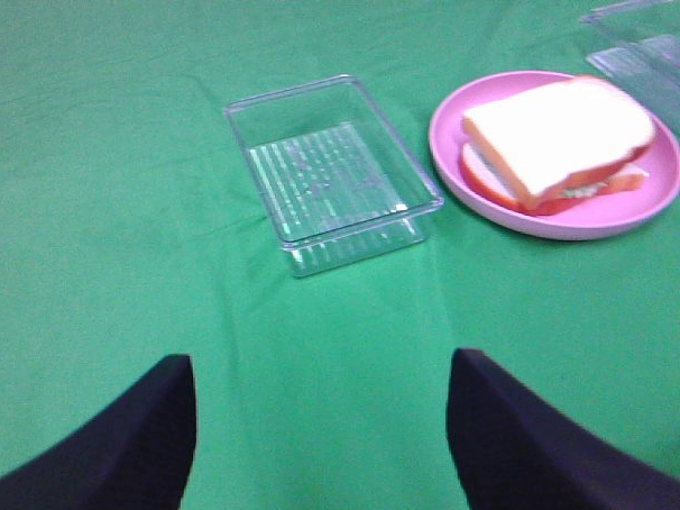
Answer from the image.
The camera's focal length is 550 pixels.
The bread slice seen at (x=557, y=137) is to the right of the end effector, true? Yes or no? Yes
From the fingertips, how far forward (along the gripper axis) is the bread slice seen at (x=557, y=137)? About 0.368m
